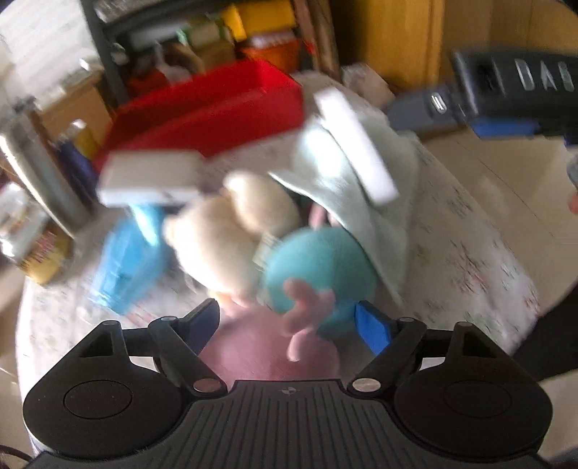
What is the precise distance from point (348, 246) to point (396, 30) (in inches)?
31.51

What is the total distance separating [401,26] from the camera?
1.764 ft

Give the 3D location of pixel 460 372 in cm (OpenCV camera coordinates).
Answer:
(4.8, 3.6, 5.8)

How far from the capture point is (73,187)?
0.258 m

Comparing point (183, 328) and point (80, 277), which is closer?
point (183, 328)

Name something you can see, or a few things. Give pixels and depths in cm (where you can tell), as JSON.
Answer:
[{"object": "cream plush bear", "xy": [224, 235], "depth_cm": 18.8}, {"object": "blurred teal round plush toy", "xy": [318, 267]}]

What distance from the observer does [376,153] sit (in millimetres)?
186

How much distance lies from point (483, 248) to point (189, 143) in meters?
0.342

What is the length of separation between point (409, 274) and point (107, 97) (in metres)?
0.810

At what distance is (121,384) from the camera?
0.053 m

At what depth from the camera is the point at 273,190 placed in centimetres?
20.1

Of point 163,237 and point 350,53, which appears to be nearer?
point 163,237

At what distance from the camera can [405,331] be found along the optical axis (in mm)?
88

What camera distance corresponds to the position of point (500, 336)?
16.0 cm

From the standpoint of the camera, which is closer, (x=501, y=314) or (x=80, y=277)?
(x=501, y=314)

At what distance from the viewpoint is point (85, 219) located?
0.285 meters

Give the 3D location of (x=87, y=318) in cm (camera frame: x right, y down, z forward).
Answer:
(-20.8, 7.7, 21.5)

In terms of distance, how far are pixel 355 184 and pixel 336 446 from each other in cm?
17.8
